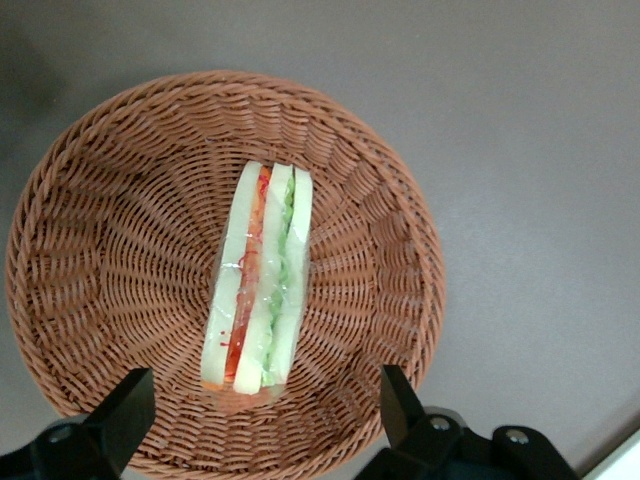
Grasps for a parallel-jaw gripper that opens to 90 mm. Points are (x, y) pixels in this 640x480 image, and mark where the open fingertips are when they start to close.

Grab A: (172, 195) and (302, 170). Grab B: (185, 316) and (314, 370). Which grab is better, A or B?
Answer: B

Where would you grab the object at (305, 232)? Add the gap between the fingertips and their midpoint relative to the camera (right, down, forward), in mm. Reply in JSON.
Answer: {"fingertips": [[171, 314], [338, 322]], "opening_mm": 90, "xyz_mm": [-37, 39, 208]}

